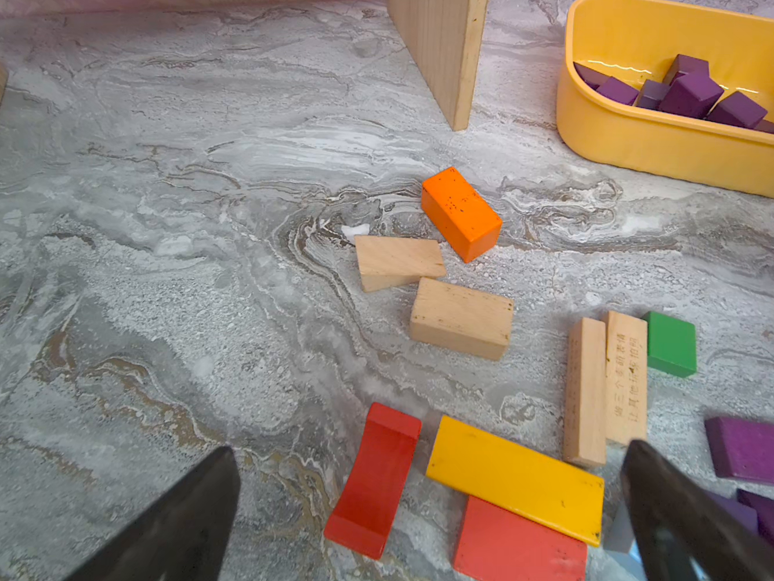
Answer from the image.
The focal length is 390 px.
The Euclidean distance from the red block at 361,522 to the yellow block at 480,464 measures 2.5 inches.
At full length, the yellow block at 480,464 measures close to 3.5 inches.
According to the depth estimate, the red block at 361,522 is 7.2 inches from the camera.
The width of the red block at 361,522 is 1.1 inches.
